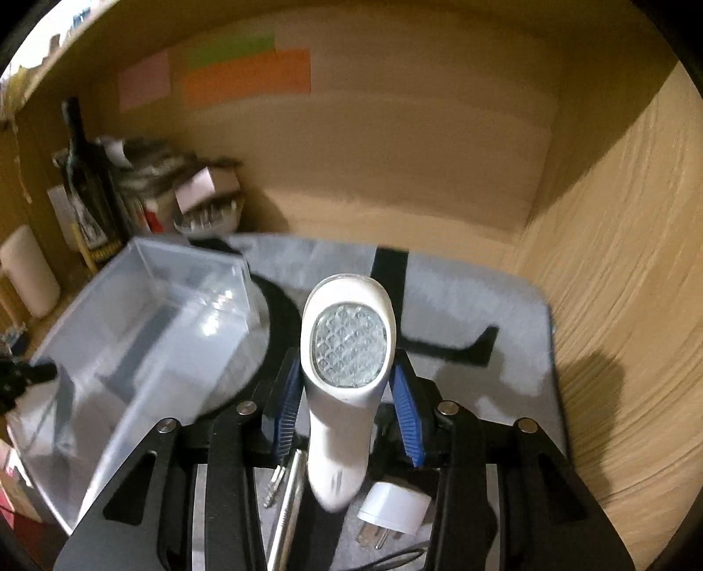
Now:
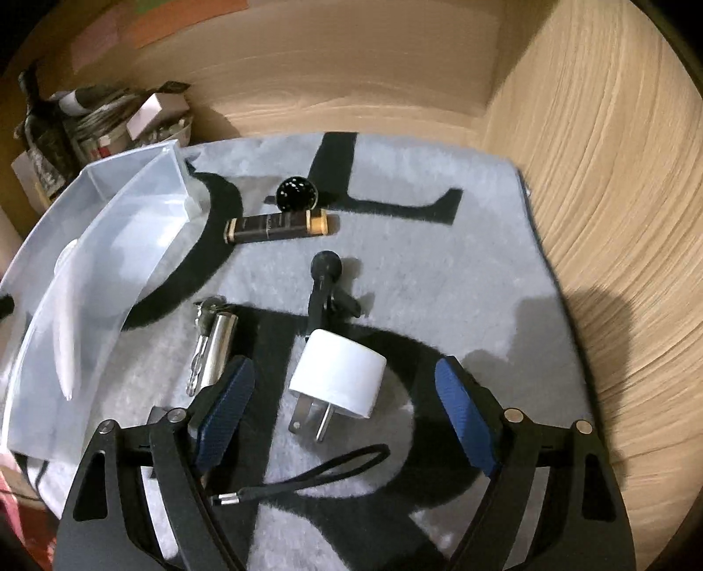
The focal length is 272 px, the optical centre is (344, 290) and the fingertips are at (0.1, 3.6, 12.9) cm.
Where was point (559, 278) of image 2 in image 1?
[568, 413]
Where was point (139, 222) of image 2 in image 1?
[197, 323]
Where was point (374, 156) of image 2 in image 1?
[424, 283]
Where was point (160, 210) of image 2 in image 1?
[219, 315]
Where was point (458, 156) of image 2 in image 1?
[499, 291]
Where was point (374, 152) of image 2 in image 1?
[424, 279]
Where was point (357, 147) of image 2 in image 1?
[408, 271]
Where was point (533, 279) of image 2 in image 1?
[546, 416]
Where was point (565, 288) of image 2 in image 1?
[570, 422]
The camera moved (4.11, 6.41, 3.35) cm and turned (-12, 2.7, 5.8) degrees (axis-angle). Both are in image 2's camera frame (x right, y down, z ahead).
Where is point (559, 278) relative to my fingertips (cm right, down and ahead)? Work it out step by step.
Same point in image 1: (568, 413)
Lens distortion: too large to triangulate
Estimated depth ≈ 16.4 cm
Right of the camera ≈ 17.0 cm
Down from the camera ≈ -1.0 cm
Offset = (right, down, depth) - fingertips = (17.0, -1.0, 16.4) - (0.1, 3.6, 12.9) = (16.9, -4.6, 3.5) cm
Between the fingers? no
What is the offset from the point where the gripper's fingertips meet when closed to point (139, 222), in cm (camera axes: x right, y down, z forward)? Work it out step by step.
Same point in image 1: (197, 323)
Lens distortion: too large to triangulate
Estimated depth ≈ 21.8 cm
Right of the camera ≈ -21.5 cm
Down from the camera ≈ -7.1 cm
Offset = (right, down, depth) - fingertips = (-21.5, -7.1, 21.8) - (0.1, 3.6, 12.9) = (-21.6, -10.7, 8.9) cm
Between the fingers? no
